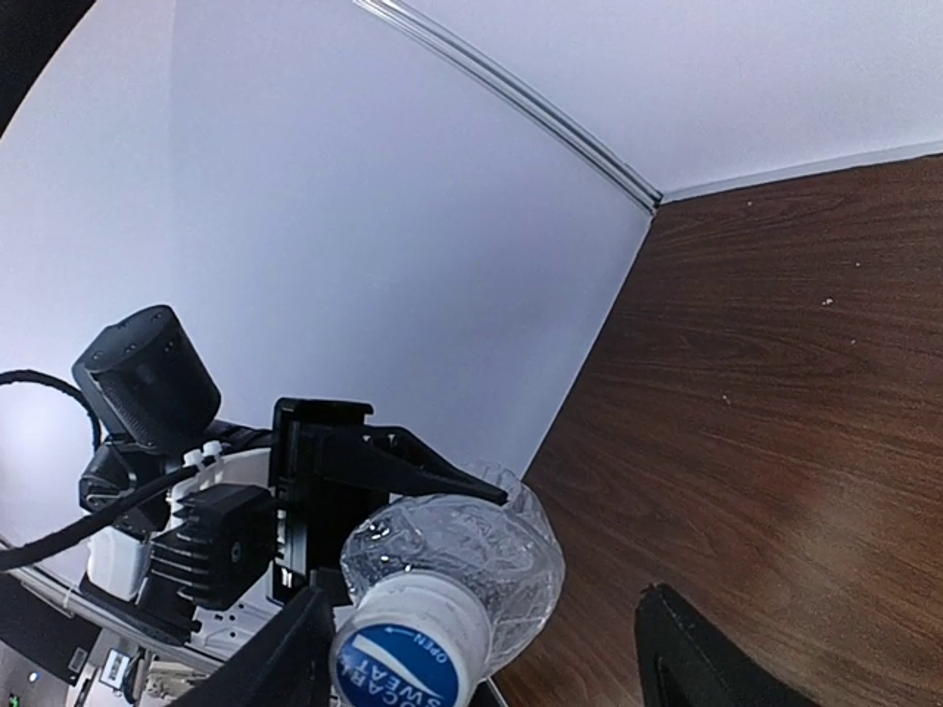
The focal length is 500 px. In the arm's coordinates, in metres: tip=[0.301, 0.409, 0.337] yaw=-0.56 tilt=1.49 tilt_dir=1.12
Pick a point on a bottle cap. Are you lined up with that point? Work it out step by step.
Bottle cap: pixel (410, 651)
Going straight down, the gripper lands at: (487, 618)
Offset right in the picture ~ 0.002 m
Offset up in the picture ~ -0.014 m
Picture right, in the arm's axes = (cos(yaw), sin(yaw)) = (cos(-0.56), sin(-0.56)) = (0.847, -0.531)
Picture up, in the arm's axes = (-sin(yaw), cos(yaw)) = (0.531, 0.847)
Move = offset right * picture right + offset up * picture up = 0.002 * (0.847, -0.531) + (-0.014) * (0.531, 0.847) = (-0.006, -0.013) m
Goal = tip + move = (0.301, 0.409) + (-0.006, -0.013) = (0.295, 0.396) m
Distance to move = sqrt((-0.006)**2 + (-0.013)**2) = 0.014 m
Lined up (within 0.02 m)? 0.014 < 0.02, so yes
